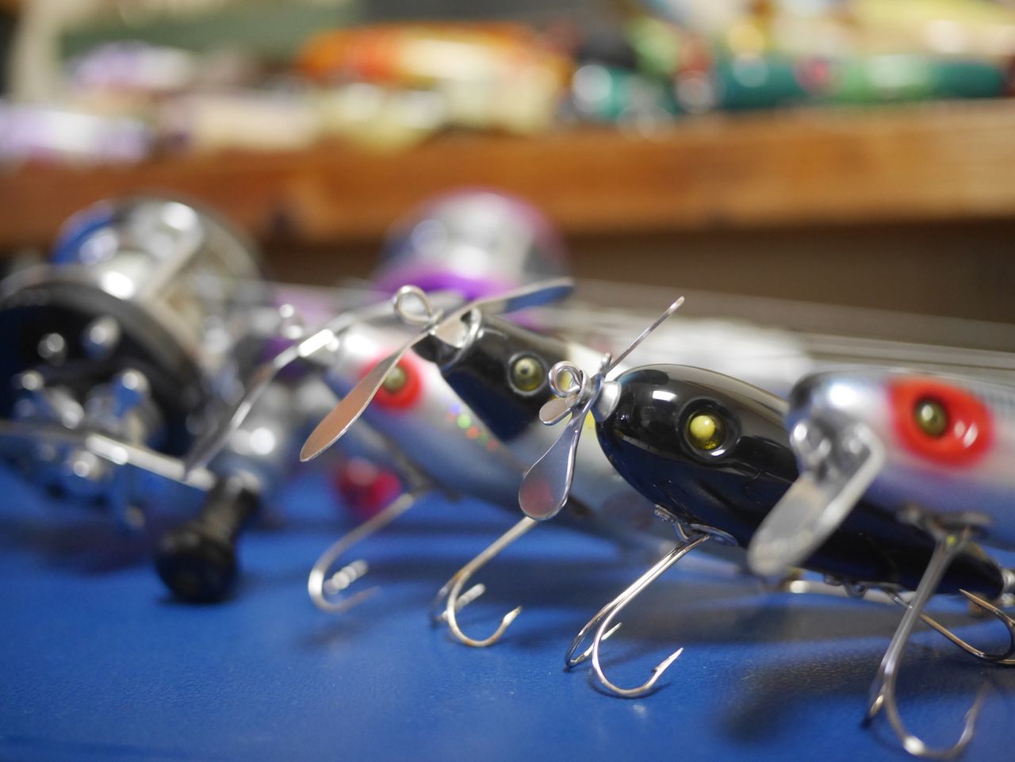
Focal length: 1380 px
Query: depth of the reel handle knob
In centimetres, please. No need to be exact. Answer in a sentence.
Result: It's roughly 24 cm from the lens.
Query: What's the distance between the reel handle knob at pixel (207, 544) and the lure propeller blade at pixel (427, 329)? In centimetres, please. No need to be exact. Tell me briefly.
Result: Roughly 6 cm in a straight line.
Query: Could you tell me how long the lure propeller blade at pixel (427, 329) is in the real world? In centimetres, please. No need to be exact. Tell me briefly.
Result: Around 5 cm, longest side.
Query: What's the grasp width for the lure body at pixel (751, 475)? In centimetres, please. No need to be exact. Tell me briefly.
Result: Around 2 cm, I'd say.
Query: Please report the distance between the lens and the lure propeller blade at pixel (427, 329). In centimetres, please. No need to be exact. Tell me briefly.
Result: 21 cm.
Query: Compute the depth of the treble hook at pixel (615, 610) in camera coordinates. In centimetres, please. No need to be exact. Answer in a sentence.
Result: That's 20 cm.
